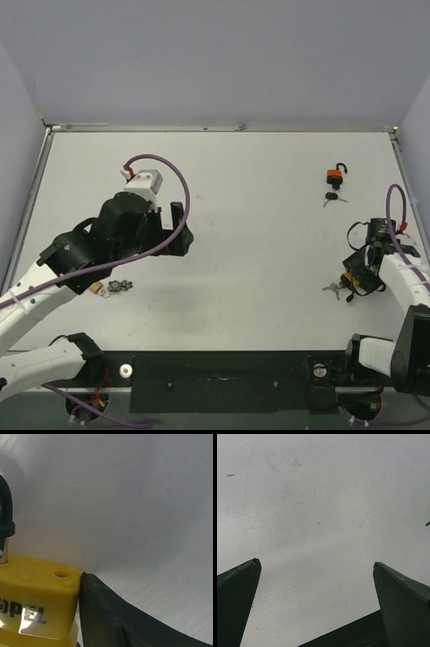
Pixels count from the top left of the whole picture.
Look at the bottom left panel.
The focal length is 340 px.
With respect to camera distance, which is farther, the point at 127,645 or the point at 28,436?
the point at 28,436

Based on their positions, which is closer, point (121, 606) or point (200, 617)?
point (121, 606)

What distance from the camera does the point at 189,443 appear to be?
0.442 feet

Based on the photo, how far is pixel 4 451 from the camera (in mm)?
130

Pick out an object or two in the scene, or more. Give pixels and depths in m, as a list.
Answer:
- yellow padlock (26,606): 0.131 m

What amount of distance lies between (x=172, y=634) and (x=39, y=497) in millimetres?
80

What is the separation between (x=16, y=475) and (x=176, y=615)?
9.9 cm

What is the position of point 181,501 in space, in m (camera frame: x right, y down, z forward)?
(0.029, -0.016, 0.145)

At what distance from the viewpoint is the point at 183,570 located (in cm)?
16.0

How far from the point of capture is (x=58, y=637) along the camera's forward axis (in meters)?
0.136

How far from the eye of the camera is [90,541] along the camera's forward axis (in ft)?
0.495

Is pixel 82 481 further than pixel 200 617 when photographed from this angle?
No

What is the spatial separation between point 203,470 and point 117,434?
1.42 inches

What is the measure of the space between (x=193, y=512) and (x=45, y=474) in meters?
0.062

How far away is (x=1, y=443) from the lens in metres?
0.129

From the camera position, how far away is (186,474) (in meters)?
0.140

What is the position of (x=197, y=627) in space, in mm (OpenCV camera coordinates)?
(42, 42, 175)

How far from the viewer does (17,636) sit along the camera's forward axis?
13.4 cm
